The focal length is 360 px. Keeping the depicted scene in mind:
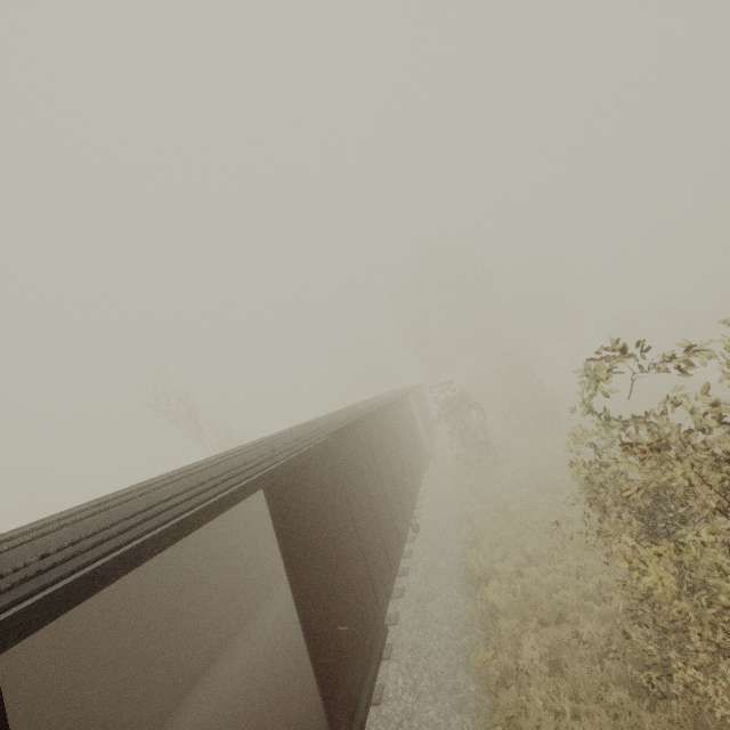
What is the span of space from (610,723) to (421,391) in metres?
21.4

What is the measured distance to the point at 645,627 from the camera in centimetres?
553

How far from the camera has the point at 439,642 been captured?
7727 mm

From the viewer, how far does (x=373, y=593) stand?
6816mm

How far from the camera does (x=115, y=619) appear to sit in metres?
5.66

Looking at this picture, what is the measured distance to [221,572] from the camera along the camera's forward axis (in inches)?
312

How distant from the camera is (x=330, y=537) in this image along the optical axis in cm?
579

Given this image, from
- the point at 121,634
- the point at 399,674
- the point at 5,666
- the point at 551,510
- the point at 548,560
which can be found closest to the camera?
the point at 5,666

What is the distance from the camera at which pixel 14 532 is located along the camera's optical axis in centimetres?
364

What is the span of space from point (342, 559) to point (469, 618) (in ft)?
14.8

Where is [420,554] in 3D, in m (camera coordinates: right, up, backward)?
(1.75, -6.00, -11.53)

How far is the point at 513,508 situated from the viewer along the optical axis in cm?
1336

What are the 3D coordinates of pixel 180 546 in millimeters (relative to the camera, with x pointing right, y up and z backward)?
(-3598, -3553, -7129)

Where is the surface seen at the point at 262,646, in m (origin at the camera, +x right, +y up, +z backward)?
(-1.98, -5.44, -7.07)

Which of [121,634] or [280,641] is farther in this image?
[280,641]

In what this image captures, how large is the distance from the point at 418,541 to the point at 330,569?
314 inches

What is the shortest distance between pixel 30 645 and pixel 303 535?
3617 millimetres

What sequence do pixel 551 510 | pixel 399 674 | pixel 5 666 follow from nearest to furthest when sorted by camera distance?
pixel 5 666, pixel 399 674, pixel 551 510

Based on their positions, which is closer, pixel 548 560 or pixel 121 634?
pixel 121 634

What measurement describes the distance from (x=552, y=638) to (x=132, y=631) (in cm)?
751
